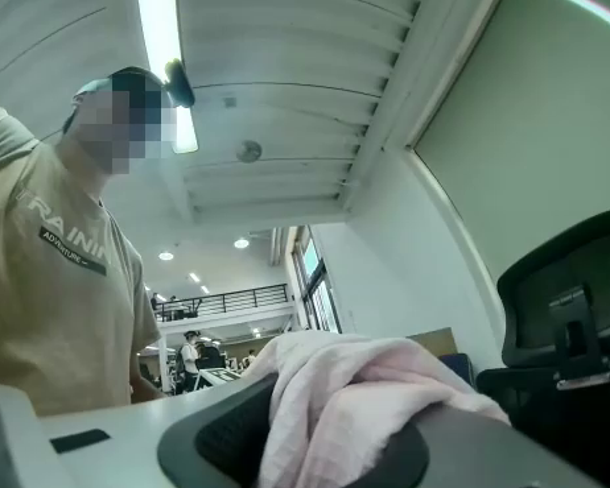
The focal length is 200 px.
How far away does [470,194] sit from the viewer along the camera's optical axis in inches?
49.93

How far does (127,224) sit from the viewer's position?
6.585ft

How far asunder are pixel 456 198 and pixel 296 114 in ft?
4.87

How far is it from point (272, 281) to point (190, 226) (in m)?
3.47

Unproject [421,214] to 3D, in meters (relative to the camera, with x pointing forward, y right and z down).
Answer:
(1.540, 0.963, -0.265)

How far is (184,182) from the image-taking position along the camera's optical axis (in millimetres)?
1856

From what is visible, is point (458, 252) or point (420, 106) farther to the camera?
point (420, 106)

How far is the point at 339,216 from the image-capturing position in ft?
8.80

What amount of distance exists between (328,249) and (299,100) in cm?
235.9

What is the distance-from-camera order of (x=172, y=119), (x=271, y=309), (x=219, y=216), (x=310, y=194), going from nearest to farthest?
(x=172, y=119) → (x=219, y=216) → (x=310, y=194) → (x=271, y=309)

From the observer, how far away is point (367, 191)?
87.92 inches

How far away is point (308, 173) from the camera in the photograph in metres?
2.28

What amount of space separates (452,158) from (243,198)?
213.4cm

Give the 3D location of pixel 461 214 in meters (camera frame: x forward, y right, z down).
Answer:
(1.363, 1.225, -0.267)

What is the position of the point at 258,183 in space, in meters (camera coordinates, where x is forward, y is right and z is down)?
(2.205, -0.521, -0.686)

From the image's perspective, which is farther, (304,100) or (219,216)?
(219,216)

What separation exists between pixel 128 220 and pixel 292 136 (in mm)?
2152

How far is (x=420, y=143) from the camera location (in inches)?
65.22

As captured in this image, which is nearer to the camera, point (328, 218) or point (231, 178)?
point (231, 178)

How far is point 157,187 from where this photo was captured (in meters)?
1.80

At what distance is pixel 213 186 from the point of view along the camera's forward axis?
2.04 meters

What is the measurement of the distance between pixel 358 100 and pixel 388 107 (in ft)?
0.89

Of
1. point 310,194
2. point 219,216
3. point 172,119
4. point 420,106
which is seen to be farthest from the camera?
point 310,194
